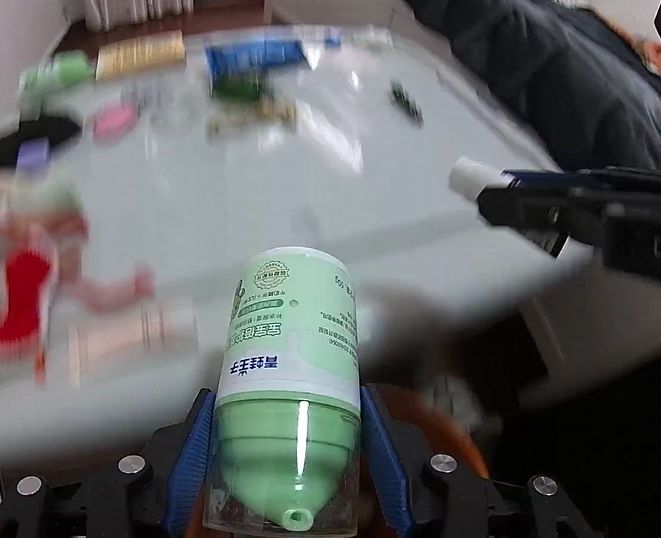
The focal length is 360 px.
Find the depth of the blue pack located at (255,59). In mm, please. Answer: The depth is 334 mm.
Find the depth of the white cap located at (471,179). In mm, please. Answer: The depth is 152 mm.
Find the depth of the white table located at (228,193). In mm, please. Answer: The depth is 243 mm.
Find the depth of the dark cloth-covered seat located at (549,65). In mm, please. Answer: The depth is 366 mm.
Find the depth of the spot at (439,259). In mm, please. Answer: The depth is 240 mm.
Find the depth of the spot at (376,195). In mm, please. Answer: The depth is 266 mm.
